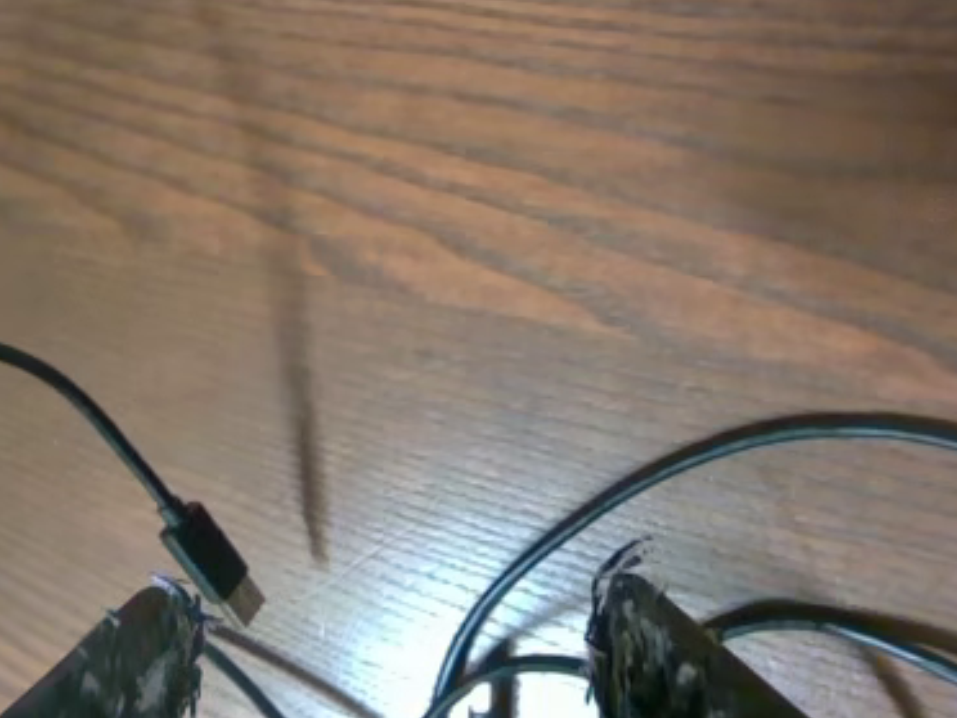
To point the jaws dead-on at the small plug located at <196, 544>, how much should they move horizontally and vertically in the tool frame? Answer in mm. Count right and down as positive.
-57, 89
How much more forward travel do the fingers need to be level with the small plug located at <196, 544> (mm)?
143
